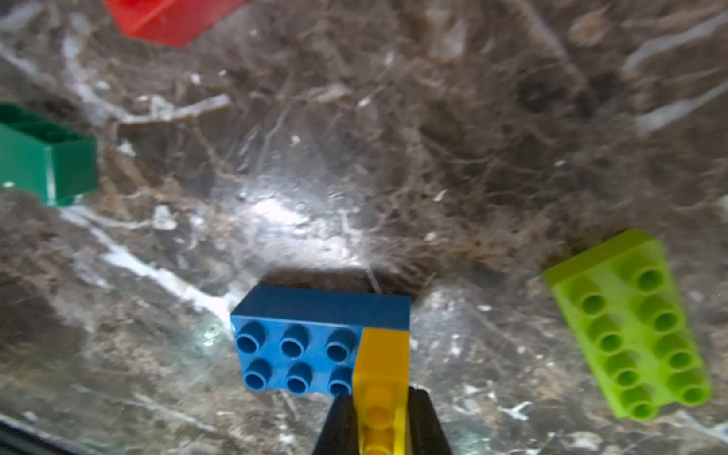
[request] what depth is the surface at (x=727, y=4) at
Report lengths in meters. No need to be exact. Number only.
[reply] 0.07
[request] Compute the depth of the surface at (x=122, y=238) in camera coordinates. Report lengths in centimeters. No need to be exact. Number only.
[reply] 13
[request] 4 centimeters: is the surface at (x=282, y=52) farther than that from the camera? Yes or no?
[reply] Yes
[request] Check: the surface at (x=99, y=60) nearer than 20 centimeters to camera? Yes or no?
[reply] Yes
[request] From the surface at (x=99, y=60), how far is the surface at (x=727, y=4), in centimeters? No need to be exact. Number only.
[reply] 18
